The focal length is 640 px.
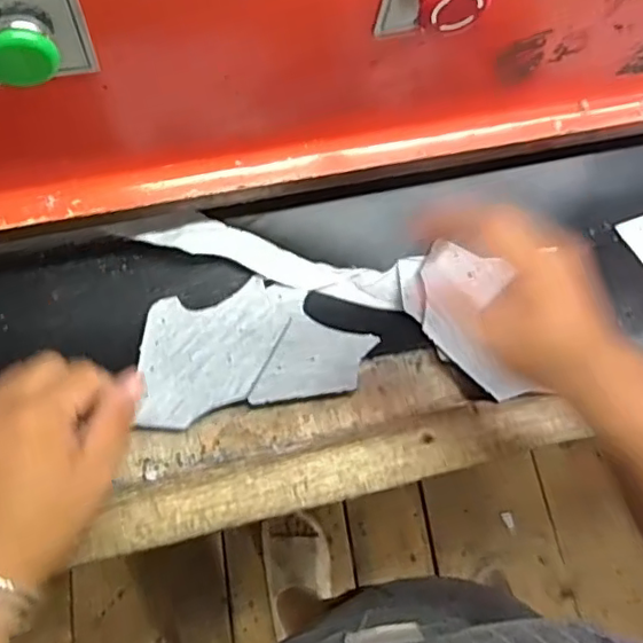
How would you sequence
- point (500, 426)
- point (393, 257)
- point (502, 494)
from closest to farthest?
point (500, 426), point (393, 257), point (502, 494)

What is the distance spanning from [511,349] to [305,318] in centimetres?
20.3

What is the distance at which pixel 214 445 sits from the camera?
47.7cm

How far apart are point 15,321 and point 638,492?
1.422ft

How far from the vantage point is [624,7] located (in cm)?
38.6

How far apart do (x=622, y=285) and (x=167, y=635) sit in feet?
3.404

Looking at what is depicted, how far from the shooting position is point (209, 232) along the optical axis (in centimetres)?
50.1

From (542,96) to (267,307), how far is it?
27.1 cm

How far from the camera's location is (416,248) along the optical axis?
0.530 metres

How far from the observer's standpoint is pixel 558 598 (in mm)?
1335

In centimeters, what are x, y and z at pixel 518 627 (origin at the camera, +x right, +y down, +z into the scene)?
(8.3, 12.5, 30.6)

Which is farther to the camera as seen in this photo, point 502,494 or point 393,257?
point 502,494

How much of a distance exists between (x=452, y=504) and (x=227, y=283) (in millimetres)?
970

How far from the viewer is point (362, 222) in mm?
517

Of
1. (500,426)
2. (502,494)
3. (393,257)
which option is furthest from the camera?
(502,494)

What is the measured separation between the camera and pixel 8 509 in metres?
0.312

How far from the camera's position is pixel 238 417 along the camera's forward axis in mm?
484

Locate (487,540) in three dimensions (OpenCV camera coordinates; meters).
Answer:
(0.314, 0.400, 1.348)

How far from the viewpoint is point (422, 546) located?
4.381ft

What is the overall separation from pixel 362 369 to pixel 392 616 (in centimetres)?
17.8

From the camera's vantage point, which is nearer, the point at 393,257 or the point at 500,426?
the point at 500,426

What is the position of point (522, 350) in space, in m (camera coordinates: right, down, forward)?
(0.101, 0.011, 0.341)
